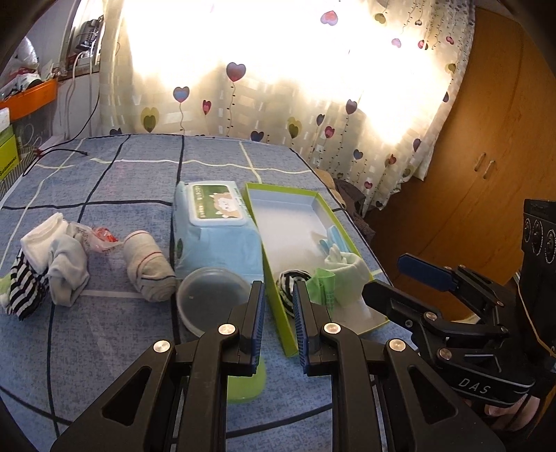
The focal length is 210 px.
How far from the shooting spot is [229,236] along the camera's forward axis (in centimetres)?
21.7

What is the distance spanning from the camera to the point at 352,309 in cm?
27.3

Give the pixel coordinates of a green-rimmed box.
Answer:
[256, 212]

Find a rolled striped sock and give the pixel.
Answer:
(290, 278)

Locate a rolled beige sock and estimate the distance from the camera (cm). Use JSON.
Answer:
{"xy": [148, 269], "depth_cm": 18.0}

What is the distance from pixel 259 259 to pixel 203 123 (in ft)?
1.707

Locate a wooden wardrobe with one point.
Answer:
[487, 174]

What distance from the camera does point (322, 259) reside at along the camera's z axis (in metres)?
0.329

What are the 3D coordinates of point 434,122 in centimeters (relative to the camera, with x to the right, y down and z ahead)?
(68.8, -47.9, 64.2)

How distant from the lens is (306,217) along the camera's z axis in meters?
0.400

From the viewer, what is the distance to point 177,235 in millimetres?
239

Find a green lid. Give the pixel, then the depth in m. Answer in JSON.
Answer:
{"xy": [247, 382], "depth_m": 0.126}

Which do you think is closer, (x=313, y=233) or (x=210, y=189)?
(x=210, y=189)

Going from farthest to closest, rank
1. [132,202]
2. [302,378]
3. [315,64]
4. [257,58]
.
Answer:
1. [315,64]
2. [257,58]
3. [132,202]
4. [302,378]

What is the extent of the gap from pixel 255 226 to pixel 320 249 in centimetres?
14.7

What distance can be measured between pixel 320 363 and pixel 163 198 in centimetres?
33.2

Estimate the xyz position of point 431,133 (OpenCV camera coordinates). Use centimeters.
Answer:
(68.2, -44.0, 68.1)

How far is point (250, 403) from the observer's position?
155 millimetres

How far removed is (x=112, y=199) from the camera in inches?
10.65

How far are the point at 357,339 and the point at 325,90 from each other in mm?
751

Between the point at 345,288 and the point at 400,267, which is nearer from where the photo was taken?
the point at 400,267

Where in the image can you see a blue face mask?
[334,240]

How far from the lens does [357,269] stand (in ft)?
0.794
